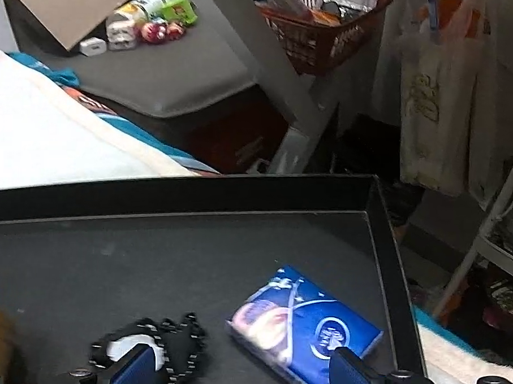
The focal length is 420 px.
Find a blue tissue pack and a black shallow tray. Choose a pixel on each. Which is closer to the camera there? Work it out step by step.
Blue tissue pack: at (291, 323), depth ≈ 22.4 cm
Black shallow tray: at (80, 260), depth ≈ 28.5 cm
Compare the depths: 22.4 < 28.5
Answer: blue tissue pack
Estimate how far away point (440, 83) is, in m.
0.451
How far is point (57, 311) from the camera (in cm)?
26.0
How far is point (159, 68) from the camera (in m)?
0.550
